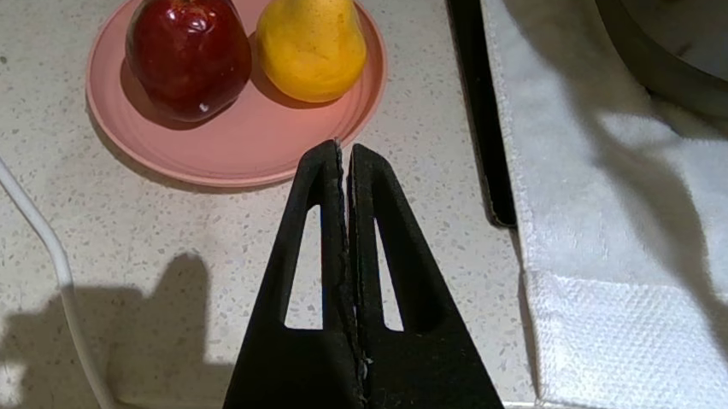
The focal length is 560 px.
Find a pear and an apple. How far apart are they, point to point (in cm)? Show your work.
Pear: at (310, 40), depth ≈ 32.1 cm
Apple: at (189, 49), depth ≈ 30.6 cm
Offset across the image ≈ 6.8 cm
Depth offset = 32.1 - 30.6 = 1.5 cm
Total distance = √(offset across the image² + depth offset²) = √(6.8² + 1.5²) = 7.0 cm
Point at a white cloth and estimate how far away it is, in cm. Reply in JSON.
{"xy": [671, 202], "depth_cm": 32.3}
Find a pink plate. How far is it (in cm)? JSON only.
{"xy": [237, 151], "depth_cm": 34.0}
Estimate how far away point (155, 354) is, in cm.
28.0
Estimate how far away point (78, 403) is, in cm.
26.8
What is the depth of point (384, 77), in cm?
33.9
